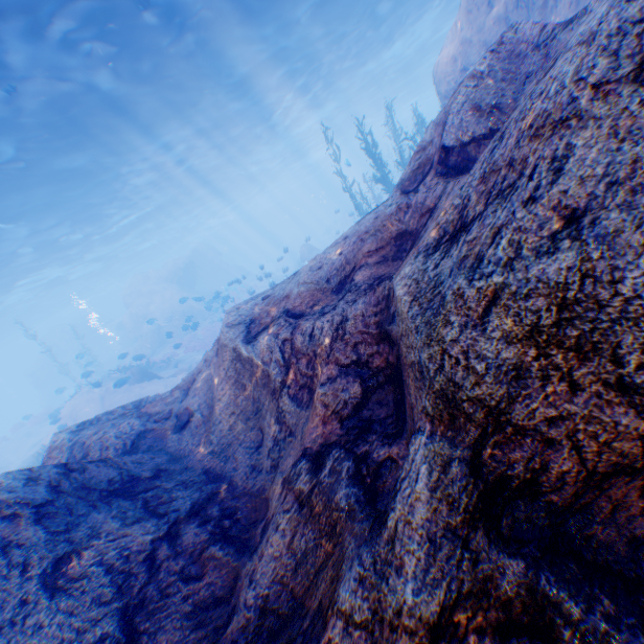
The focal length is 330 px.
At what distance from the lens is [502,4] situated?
29.9ft

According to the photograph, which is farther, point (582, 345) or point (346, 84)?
point (346, 84)

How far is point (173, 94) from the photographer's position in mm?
15364

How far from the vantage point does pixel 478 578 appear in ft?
5.38

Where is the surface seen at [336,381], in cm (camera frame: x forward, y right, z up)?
(326, 14, -58)

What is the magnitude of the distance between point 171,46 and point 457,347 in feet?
52.7

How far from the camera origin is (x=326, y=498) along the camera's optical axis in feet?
8.62

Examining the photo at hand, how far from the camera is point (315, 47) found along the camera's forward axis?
18601 millimetres

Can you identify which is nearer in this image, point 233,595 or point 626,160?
point 626,160

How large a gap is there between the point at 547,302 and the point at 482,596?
1461mm

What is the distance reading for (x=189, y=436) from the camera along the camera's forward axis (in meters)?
5.00

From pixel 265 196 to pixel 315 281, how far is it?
60.1 m

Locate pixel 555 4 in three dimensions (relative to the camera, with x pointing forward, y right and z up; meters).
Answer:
(7.61, 5.30, 7.18)

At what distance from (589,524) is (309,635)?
1.64 m

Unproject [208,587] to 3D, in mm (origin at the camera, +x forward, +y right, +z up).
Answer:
(2859, -973, -2279)

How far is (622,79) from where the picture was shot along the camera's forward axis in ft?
5.21

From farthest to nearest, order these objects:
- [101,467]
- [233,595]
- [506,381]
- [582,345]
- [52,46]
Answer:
[52,46] → [101,467] → [233,595] → [506,381] → [582,345]

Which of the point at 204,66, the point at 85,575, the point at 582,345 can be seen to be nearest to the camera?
the point at 582,345

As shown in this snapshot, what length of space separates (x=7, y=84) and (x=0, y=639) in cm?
1399

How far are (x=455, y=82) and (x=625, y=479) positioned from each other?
12846 mm

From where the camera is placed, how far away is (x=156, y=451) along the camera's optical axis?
497cm

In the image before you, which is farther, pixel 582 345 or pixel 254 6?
pixel 254 6

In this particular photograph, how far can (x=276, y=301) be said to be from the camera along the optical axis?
5175 millimetres
